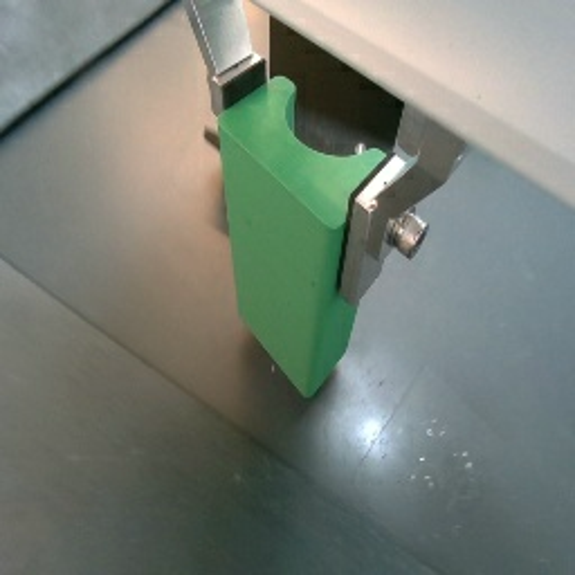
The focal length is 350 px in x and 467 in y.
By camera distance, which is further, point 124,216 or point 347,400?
point 124,216

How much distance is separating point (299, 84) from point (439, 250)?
6.19 inches

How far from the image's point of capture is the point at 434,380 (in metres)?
0.21

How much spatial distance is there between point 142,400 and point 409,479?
14.2cm

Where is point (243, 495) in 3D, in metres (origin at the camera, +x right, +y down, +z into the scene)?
(-0.016, 0.067, 0.150)

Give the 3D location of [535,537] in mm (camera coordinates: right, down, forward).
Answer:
(128, 94, 175)

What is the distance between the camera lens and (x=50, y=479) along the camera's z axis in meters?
0.12

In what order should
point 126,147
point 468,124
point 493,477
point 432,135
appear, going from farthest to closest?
point 126,147, point 493,477, point 432,135, point 468,124

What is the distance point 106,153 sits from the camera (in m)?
0.29

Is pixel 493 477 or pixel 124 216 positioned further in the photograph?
pixel 124 216

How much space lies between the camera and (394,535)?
0.17 meters

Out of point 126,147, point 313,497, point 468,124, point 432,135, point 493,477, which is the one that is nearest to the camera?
point 468,124

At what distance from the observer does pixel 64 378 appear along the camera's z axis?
0.16m

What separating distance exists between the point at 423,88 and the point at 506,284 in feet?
0.71

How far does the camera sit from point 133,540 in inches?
4.50

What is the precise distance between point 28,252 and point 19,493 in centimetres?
17.4

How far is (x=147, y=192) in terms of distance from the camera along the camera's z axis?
271 mm

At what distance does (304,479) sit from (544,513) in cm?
12.5

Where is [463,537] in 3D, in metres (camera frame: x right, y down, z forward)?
(0.092, 0.094, 0.174)

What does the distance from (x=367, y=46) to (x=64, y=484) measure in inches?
5.42

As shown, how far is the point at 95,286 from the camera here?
0.759 feet

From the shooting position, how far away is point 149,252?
0.24m

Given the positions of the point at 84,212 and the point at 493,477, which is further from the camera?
the point at 84,212
